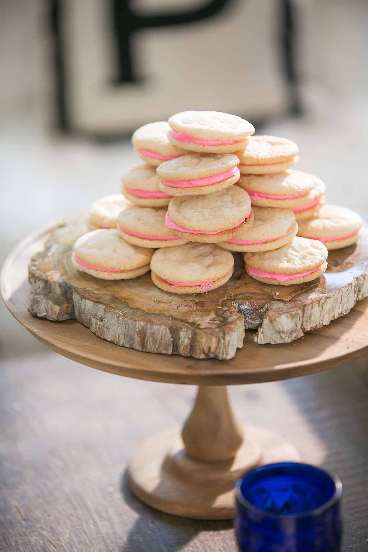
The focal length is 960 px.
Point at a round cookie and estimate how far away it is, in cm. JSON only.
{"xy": [211, 215], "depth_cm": 67.3}
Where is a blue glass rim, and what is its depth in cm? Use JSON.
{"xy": [289, 516], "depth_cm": 56.0}
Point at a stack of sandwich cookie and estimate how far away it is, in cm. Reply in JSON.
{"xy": [213, 210], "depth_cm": 67.6}
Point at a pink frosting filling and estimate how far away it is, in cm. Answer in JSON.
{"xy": [179, 228], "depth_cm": 68.2}
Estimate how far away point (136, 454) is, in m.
0.856
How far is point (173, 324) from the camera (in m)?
0.649
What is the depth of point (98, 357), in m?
0.649
